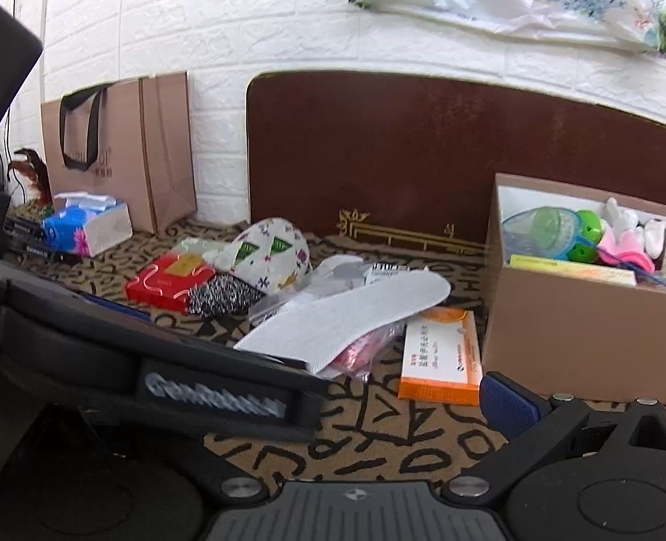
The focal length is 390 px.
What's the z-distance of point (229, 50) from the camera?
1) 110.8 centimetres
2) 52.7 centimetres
2
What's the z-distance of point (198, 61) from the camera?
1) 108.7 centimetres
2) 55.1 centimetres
2
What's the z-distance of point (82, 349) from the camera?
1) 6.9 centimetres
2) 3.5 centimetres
1
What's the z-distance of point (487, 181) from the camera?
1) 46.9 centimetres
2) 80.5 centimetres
1
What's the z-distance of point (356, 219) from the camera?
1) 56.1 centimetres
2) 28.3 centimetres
1
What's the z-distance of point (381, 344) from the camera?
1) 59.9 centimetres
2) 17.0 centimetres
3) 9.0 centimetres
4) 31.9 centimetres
4
